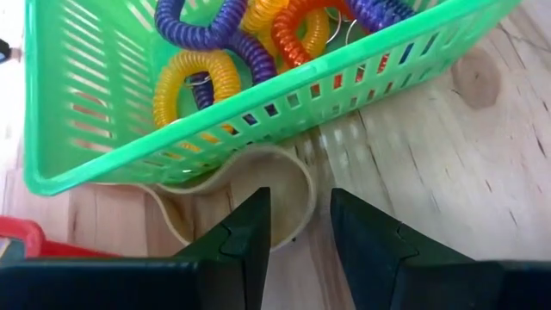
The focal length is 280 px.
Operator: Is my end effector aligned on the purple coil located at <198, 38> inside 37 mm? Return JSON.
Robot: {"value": false}
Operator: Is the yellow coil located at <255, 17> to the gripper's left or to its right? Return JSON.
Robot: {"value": "left"}
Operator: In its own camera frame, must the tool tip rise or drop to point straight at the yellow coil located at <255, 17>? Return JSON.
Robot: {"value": "up"}
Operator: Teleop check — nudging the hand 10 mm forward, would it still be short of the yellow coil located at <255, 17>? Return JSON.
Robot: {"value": true}
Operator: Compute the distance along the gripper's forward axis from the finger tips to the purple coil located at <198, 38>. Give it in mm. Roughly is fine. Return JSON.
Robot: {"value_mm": 16}
